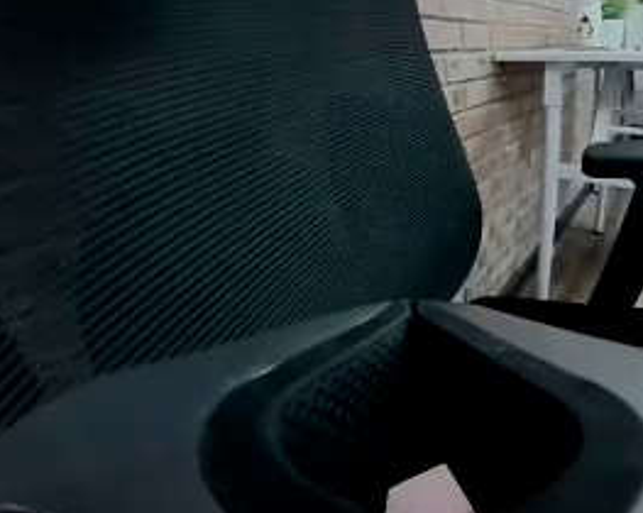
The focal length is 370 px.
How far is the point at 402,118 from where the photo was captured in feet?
1.11

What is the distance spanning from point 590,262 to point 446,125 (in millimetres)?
1173

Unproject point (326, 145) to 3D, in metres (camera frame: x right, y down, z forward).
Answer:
(0.002, -0.087, 0.287)

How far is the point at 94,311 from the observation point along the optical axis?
0.626ft

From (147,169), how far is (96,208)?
0.04 meters

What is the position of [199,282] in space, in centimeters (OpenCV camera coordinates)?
(-7.2, 1.7, 22.8)

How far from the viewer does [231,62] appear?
0.742 feet

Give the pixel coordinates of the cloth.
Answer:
(426,506)

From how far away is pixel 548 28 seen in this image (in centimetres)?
88.9

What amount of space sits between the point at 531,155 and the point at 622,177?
78.2cm

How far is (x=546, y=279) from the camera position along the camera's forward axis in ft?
2.83

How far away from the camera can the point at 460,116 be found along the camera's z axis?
67.4 cm

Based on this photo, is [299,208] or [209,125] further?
[299,208]

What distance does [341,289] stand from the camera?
0.985 ft

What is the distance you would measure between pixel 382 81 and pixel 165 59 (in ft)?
0.69

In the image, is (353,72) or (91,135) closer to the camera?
(91,135)

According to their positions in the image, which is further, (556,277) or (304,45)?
(556,277)

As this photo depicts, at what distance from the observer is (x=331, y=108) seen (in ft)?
0.94
